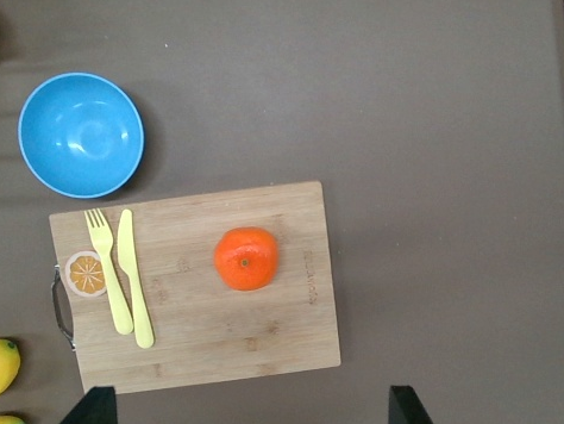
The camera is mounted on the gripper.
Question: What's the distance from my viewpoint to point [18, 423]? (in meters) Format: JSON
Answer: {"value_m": 0.567}

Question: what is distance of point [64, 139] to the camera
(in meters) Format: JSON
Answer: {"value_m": 0.532}

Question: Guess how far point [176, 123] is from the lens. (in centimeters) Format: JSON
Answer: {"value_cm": 55.5}

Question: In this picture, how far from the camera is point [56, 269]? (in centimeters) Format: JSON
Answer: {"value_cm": 56.6}

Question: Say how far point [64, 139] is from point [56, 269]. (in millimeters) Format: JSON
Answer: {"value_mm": 161}

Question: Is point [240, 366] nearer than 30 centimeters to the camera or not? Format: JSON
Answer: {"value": false}

